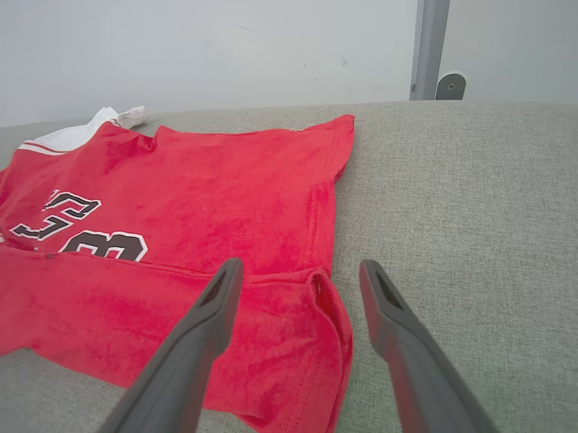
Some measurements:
In this picture, how far from the camera is the garment near (213, 180)? 259 mm
Is distance camera to the metal post near (427, 48) smaller than 190 mm? Write 1 for yes and 0 for no. 0
Not the pixel distance, the real one: how far is the point at (15, 86) from the metal post near (427, 48)? 884 mm
What's the range from the camera to the point at (352, 246)? 205 mm
What's the distance from my viewpoint to the point at (543, 347)? 147 mm
distance camera the point at (307, 280) 176 mm
